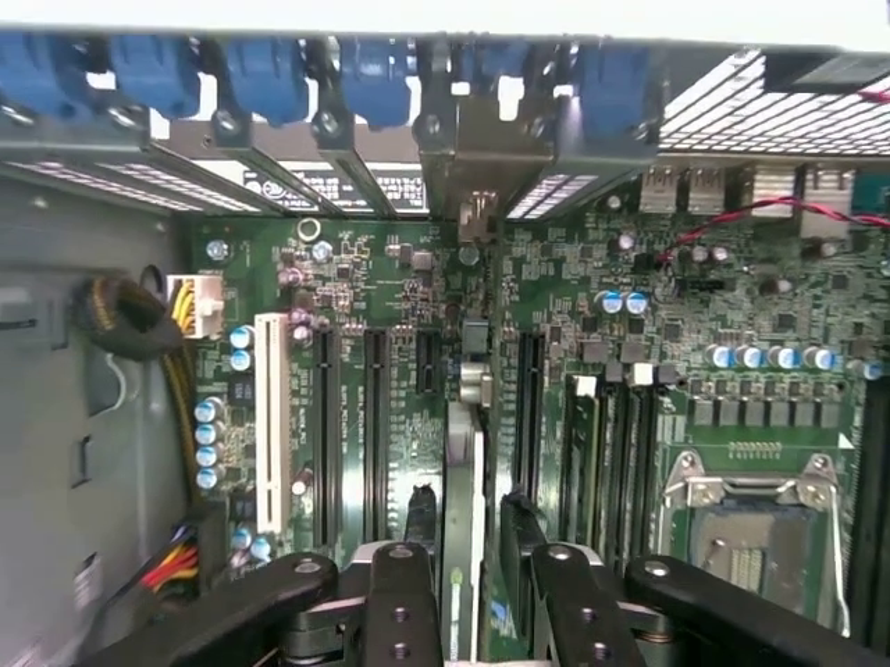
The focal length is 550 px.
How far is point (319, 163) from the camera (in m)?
0.128
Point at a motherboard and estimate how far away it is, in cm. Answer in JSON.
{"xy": [672, 403], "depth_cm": 22.3}
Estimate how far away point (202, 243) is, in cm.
21.6
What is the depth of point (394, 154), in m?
0.119
